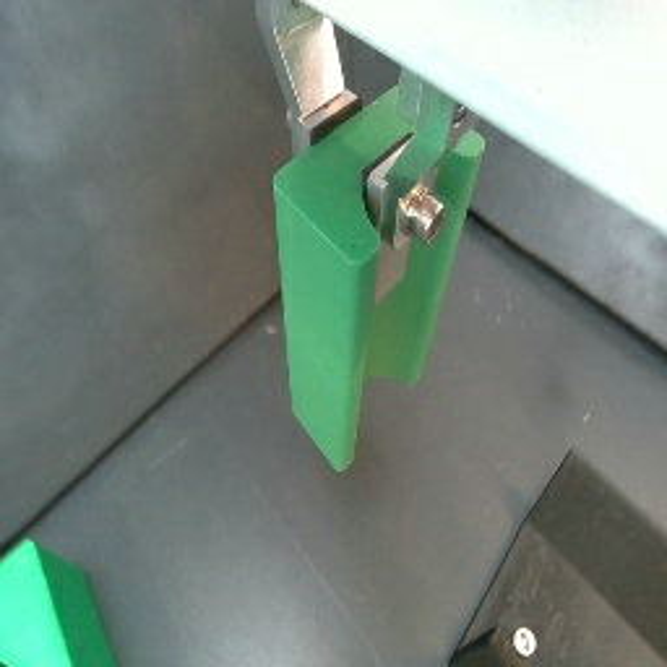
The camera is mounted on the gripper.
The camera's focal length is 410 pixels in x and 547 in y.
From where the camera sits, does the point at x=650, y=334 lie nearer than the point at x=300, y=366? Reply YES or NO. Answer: NO
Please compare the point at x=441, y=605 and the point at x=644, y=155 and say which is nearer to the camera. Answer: That would be the point at x=644, y=155.
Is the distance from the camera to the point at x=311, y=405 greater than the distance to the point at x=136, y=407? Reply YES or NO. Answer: NO
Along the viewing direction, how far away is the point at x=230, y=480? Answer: Estimated at 0.259 m.
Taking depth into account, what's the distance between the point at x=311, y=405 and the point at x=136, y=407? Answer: Close to 0.148 m.
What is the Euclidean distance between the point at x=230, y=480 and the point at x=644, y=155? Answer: I'd say 0.244 m.
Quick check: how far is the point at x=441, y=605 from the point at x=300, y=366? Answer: Straight line: 0.136 m.
